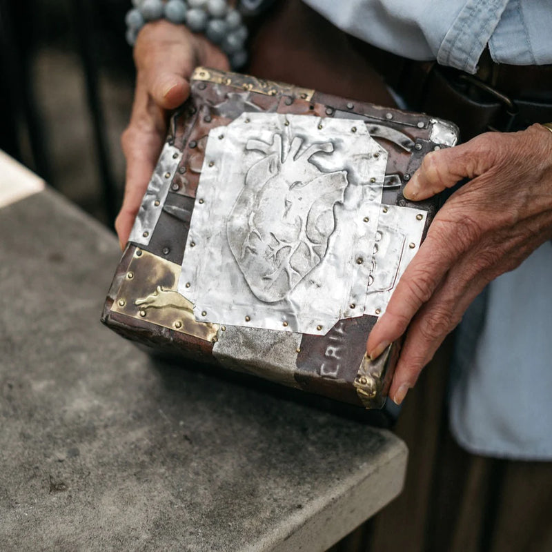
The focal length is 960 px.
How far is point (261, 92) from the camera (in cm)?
54.7
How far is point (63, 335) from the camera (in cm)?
63.8
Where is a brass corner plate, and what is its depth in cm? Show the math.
Pixel: (251, 83)
Edges: (193, 72), (313, 94)
Apparent size = sqrt((313 - 193)**2 + (94 - 72)**2) = 122 px
True size ~ 7.0 cm
Distance = focal length * true size / apparent size = 960 * 7.0 / 122 = 55.1 cm
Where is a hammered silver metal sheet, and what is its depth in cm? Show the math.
Pixel: (284, 223)
Edges: (243, 324), (326, 119)
Apparent size = sqrt((326 - 243)**2 + (324 - 119)**2) = 221 px
True size ~ 11.9 cm
Distance = focal length * true size / apparent size = 960 * 11.9 / 221 = 51.7 cm
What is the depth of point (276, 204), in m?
0.521
